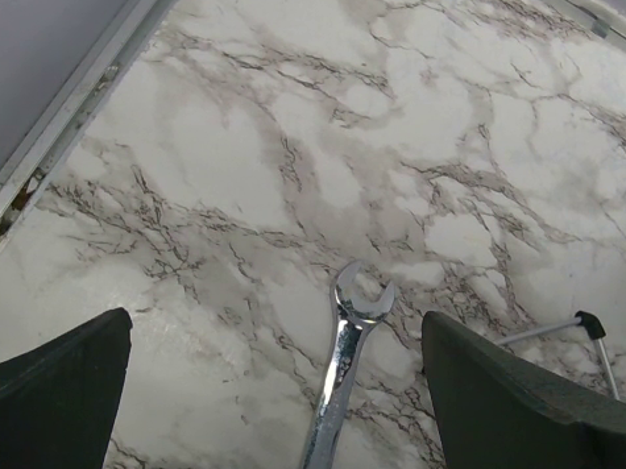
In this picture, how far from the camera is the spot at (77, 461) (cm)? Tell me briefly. Approximately 11 cm.
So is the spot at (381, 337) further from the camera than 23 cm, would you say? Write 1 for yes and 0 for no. 1
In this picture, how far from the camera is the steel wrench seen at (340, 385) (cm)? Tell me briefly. I'd estimate 33 cm.
